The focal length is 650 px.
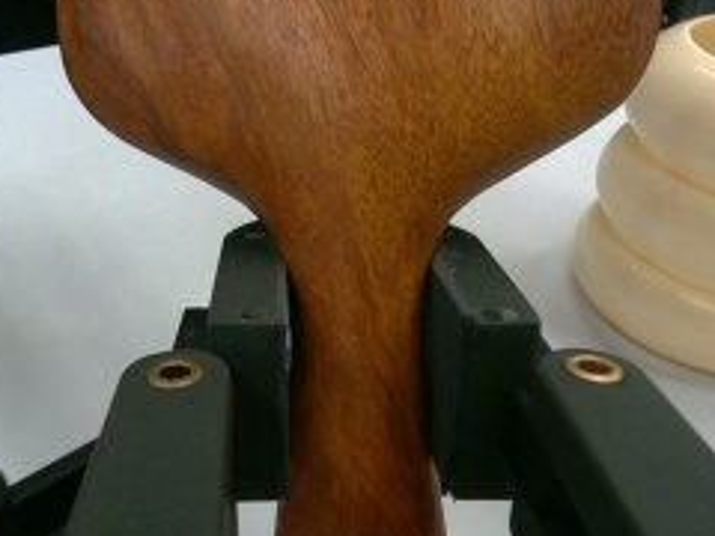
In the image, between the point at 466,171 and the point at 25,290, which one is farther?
the point at 25,290

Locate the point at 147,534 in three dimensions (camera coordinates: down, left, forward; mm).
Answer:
(22, 17, 51)

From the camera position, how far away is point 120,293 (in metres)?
0.25

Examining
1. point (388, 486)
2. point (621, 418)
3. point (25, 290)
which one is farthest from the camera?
point (25, 290)

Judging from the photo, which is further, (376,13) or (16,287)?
(16,287)

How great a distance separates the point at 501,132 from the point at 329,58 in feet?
0.09

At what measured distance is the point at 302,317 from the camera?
3.74 inches

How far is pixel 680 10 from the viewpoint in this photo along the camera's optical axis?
4.702 feet

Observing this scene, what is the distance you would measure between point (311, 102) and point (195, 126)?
1.8cm

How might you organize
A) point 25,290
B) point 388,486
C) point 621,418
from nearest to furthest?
point 621,418 → point 388,486 → point 25,290

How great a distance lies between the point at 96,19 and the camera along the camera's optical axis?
9.1 cm

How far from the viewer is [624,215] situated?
23.2 cm

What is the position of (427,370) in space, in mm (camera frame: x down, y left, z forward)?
(15, -10, 96)

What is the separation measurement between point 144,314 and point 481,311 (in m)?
0.19

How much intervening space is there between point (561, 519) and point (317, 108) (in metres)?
0.06

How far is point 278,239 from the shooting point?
0.317 feet

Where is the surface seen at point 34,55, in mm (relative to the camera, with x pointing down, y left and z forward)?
(-151, 229, 443)

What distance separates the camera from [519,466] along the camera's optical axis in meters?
0.08

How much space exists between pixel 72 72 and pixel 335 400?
2.50 inches

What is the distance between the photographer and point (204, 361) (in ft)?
0.25

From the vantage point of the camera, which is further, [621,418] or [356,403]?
[356,403]

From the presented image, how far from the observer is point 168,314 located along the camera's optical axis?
9.53 inches

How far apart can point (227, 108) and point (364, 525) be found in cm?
6.3
